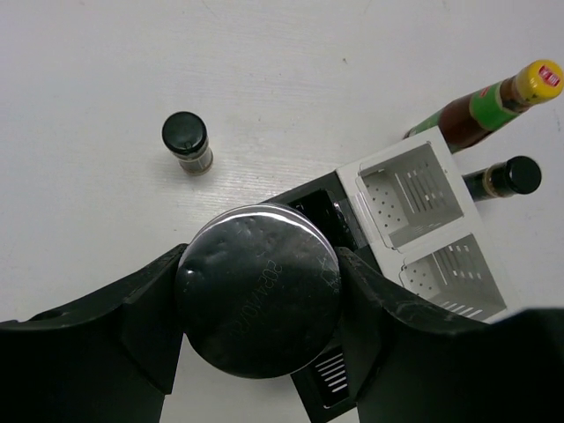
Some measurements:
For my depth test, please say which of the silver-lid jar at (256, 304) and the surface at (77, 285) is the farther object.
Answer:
the surface at (77, 285)
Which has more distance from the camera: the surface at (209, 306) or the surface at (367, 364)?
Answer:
the surface at (209, 306)
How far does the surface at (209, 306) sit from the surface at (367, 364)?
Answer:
approximately 0.052 meters
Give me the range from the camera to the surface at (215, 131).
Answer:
approximately 0.426 meters
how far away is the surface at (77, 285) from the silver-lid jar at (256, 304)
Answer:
approximately 0.356 meters
